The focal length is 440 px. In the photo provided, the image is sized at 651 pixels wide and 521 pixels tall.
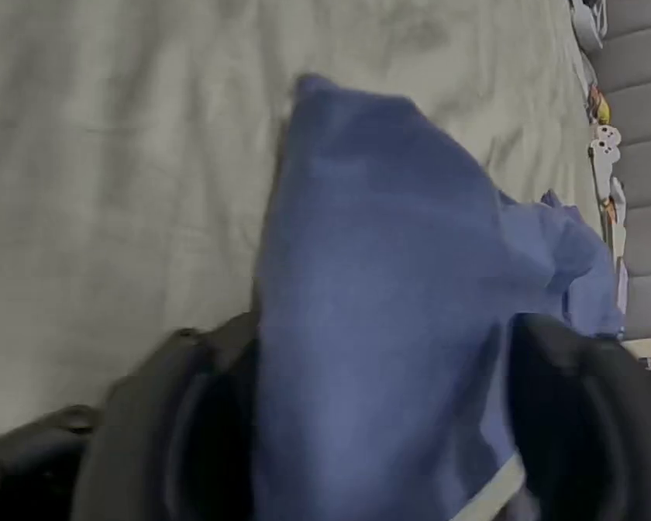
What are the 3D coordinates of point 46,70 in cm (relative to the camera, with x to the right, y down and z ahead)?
(-5.7, -3.2, 7.1)

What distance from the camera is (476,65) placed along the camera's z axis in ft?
0.830

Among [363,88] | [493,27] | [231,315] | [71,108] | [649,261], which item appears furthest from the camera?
[649,261]

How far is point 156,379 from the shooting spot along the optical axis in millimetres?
82

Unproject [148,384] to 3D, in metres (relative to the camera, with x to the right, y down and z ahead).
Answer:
(-0.034, 0.025, 0.081)

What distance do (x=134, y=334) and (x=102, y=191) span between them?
0.031 m

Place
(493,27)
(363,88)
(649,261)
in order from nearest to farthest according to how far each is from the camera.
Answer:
1. (363,88)
2. (493,27)
3. (649,261)

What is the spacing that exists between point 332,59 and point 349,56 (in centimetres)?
1.1

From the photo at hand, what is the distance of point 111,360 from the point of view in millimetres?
88

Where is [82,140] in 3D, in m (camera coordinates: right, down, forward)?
(-0.050, -0.021, 0.079)

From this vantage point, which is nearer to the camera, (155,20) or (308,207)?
(155,20)

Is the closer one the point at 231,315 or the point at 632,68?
the point at 231,315

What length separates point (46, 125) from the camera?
73 millimetres

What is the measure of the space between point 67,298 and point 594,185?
2.763ft

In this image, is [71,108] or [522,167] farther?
[522,167]

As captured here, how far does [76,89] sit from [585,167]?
2.429 ft

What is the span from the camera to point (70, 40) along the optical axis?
0.074m

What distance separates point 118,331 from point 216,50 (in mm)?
72

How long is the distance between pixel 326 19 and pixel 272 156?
0.186 ft

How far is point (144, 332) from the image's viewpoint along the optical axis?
95mm

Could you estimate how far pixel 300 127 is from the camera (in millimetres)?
129

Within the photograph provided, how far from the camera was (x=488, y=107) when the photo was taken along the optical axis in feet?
0.870

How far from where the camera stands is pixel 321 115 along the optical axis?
12.8 centimetres
